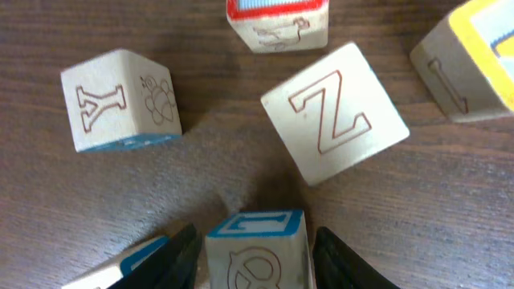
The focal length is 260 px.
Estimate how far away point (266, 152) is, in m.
0.108
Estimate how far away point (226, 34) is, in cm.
11.2
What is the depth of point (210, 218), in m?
0.115
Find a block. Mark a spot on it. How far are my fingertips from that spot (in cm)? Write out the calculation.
Where the fingertips would meet: pixel (254, 239), depth ≈ 9.5 cm
Block: pixel (338, 123), depth ≈ 7.1 cm
Forward = object depth − fingertip depth = 7.1 − 9.5 = -2.4 cm
Right of the fingertips ≈ 2.3 cm
Down from the fingertips ≈ -4.0 cm
Total distance = √(forward² + right² + down²) = √((-2.4)² + 2.3² + (-4.0)²) = 5.2 cm
